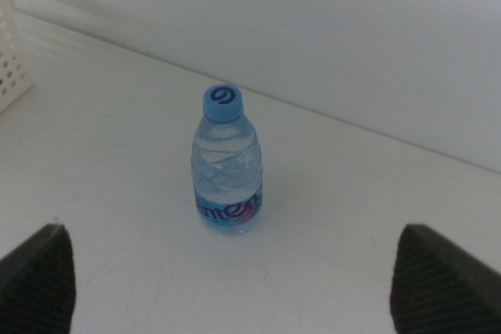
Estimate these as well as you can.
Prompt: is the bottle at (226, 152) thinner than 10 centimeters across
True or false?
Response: true

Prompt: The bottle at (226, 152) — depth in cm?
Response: 42.5 centimeters

